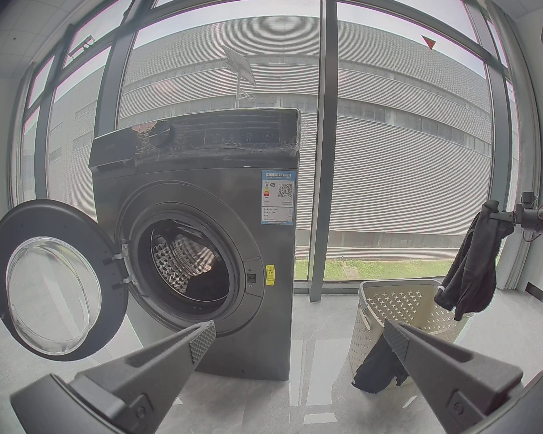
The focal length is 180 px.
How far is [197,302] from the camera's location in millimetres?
527

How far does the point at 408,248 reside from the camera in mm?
1002

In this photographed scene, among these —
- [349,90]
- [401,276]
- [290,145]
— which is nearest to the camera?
[290,145]

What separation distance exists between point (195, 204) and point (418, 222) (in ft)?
4.156

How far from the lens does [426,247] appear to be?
3.234 feet

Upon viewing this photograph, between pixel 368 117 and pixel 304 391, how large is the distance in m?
1.328

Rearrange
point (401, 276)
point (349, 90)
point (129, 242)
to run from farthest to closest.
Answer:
point (401, 276)
point (349, 90)
point (129, 242)

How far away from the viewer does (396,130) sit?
33.66 inches

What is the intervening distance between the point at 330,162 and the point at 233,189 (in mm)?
612

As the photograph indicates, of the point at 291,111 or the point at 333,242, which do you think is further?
the point at 333,242

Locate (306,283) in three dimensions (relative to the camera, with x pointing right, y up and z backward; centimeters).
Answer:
(21.5, -42.6, -108.2)

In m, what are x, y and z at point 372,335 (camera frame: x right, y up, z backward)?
(0.282, -0.337, -0.397)

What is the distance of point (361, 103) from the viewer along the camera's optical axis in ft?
2.769

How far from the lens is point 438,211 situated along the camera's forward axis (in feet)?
3.020

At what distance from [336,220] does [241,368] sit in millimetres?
871

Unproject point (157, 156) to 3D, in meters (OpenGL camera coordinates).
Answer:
(-0.254, 0.136, -0.362)

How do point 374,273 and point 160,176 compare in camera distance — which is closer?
point 160,176

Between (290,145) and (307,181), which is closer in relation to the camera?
(290,145)

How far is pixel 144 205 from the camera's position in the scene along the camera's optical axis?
1.331ft

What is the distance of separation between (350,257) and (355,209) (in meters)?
0.314

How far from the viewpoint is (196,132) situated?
34.8cm

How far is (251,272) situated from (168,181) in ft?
0.918

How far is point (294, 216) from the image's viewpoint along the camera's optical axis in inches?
14.50
